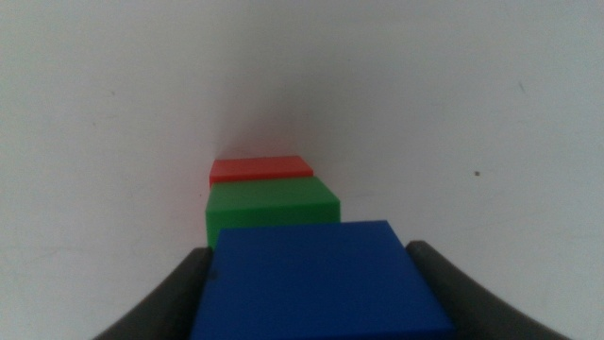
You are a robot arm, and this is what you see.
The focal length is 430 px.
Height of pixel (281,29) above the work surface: 0 millimeters
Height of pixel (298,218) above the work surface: 71 millimeters
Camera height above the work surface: 242 millimeters
